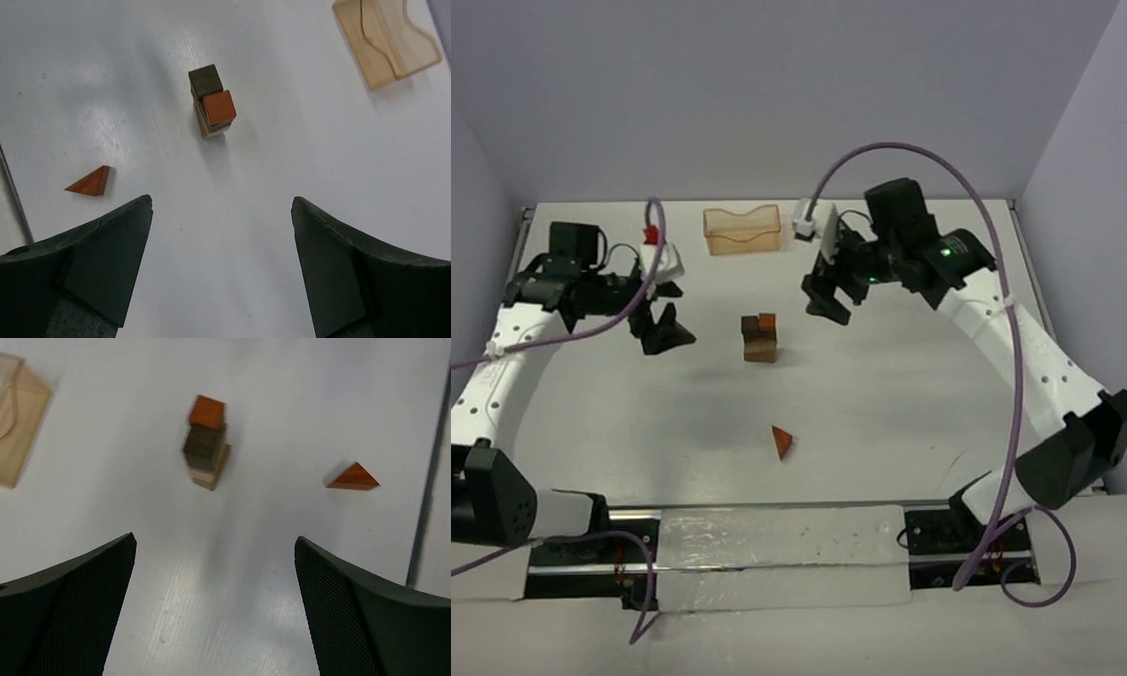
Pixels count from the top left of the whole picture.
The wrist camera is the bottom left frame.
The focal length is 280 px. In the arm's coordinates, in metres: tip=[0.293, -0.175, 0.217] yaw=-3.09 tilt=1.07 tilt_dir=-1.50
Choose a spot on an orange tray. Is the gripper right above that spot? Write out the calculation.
Orange tray: at (17, 422)
Spot straight below the gripper: (226, 553)
Error right in the picture ≈ -0.280 m
Error up in the picture ≈ 0.169 m
Picture right, in the arm's axes = (cos(yaw), sin(yaw)) = (cos(-3.09), sin(-3.09)) = (-0.999, -0.052)
Picture up, in the arm's axes = (-sin(yaw), cos(yaw)) = (0.052, -0.999)
Move = error right · picture right + error up · picture up = -0.280 · (-0.999, -0.052) + 0.169 · (0.052, -0.999) = (0.289, -0.154) m
Goal = tip + move = (0.293, -0.175) + (0.289, -0.154) = (0.582, -0.329) m
Distance to move = √(0.289² + (-0.154)²) = 0.327 m
Lined up (within 0.02 m)? 0.327 ≥ 0.02, so no
